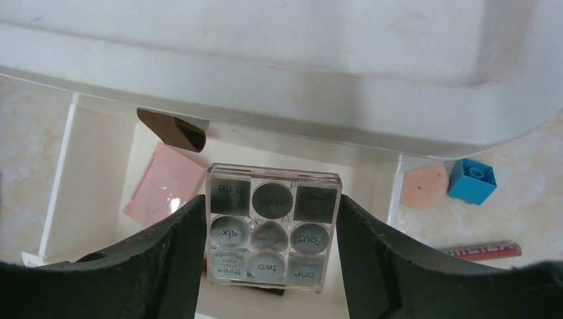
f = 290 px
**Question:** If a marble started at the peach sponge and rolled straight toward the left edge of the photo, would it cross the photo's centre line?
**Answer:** yes

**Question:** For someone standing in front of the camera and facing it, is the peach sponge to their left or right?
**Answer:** left

